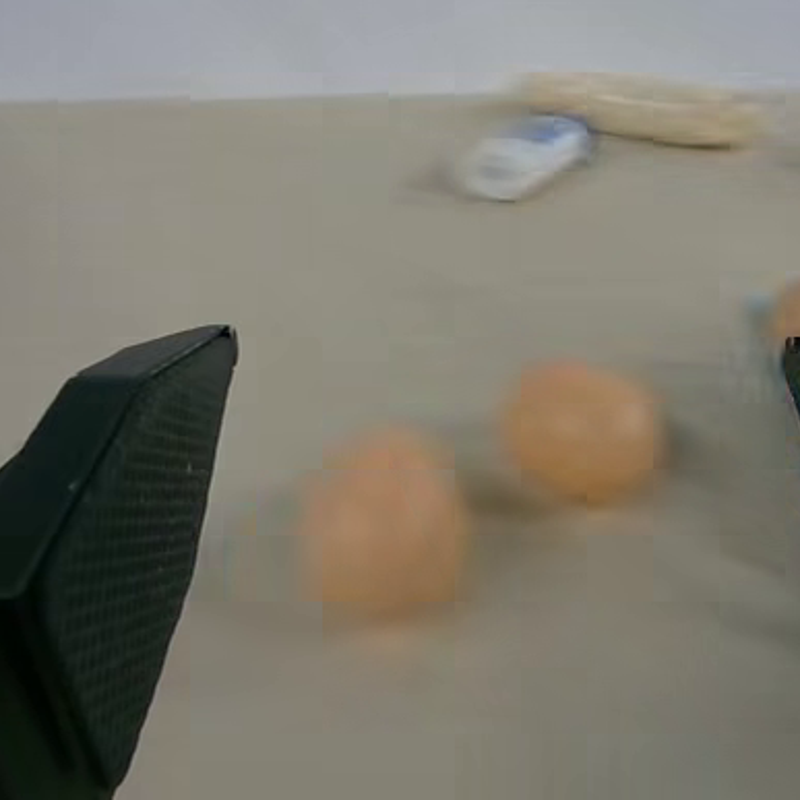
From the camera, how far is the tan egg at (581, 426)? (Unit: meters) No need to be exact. 0.22m
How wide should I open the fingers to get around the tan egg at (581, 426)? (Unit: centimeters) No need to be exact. 4cm
